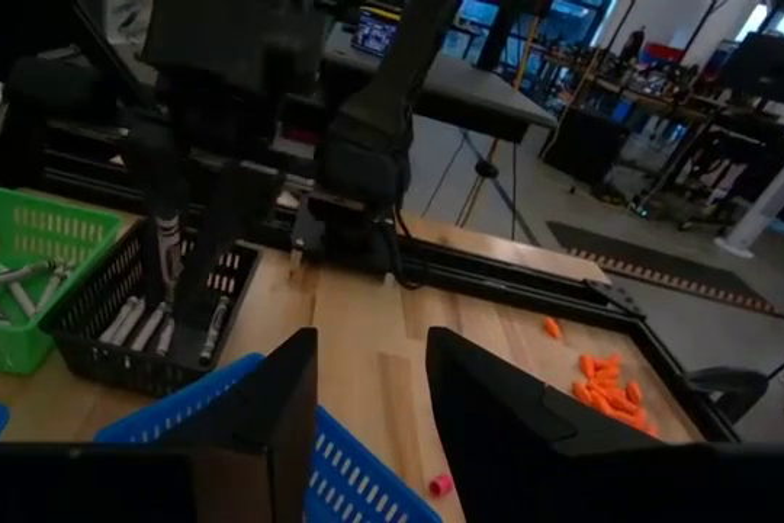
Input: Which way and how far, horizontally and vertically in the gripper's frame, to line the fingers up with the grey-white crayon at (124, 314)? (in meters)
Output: Left by 0.176 m, down by 0.115 m
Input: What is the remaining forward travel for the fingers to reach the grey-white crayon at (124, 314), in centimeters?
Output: 24.3 cm
